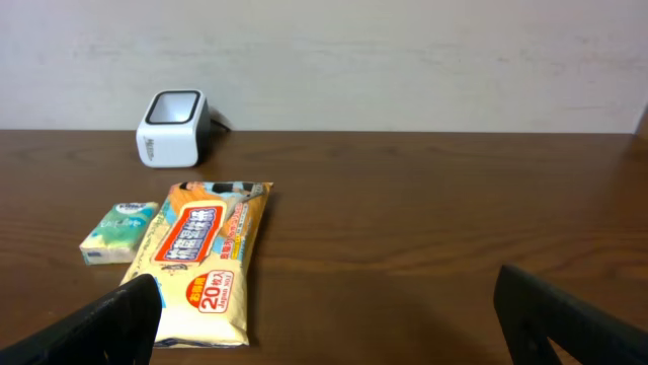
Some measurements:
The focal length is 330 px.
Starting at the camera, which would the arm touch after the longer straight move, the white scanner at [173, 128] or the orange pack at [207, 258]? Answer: The white scanner.
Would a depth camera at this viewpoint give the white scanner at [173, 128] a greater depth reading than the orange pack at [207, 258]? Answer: Yes.
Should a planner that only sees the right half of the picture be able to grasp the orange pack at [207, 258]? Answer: No.
